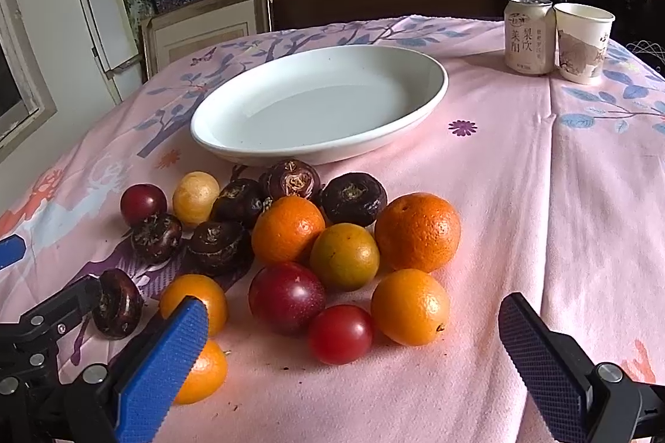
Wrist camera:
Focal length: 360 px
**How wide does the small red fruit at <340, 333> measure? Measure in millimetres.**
Roughly 31 millimetres

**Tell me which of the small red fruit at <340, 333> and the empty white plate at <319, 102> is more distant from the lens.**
The empty white plate

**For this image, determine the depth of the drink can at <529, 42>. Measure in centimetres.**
Roughly 35.0 centimetres

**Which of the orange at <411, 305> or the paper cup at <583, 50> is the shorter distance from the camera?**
The orange

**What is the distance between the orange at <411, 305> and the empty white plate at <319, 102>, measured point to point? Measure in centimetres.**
Roughly 27.9 centimetres

